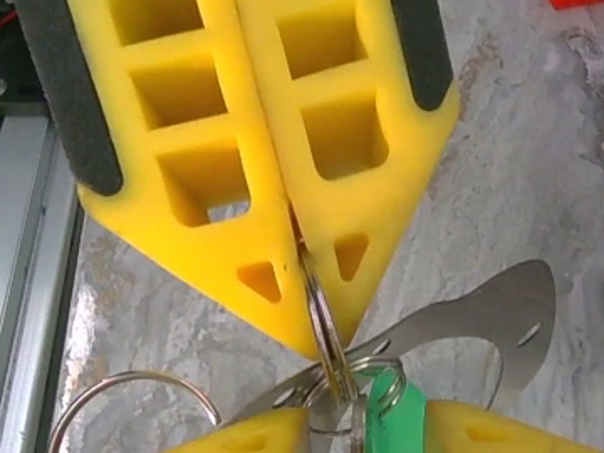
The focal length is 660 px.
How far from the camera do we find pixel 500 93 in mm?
357

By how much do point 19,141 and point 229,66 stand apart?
28.6 centimetres

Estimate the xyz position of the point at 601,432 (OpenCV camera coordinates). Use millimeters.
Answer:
(126, 86, 269)

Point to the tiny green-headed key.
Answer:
(396, 448)

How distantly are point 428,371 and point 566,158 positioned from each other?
0.142 metres

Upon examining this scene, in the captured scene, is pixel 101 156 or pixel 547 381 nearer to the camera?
pixel 101 156

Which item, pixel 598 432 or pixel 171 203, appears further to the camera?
pixel 598 432

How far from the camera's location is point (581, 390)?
0.909 ft

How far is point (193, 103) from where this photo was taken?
0.299 feet

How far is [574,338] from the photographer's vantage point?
28.8 centimetres

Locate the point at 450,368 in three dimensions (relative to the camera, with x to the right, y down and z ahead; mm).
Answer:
(64, 61, 281)

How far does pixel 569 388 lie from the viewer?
0.277 m

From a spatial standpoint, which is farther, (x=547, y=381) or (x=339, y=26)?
(x=547, y=381)

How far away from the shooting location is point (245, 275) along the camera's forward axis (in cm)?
8.9

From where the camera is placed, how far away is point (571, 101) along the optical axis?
1.165 ft

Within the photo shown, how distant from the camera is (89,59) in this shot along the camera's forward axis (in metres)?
0.082

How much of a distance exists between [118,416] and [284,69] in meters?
0.222
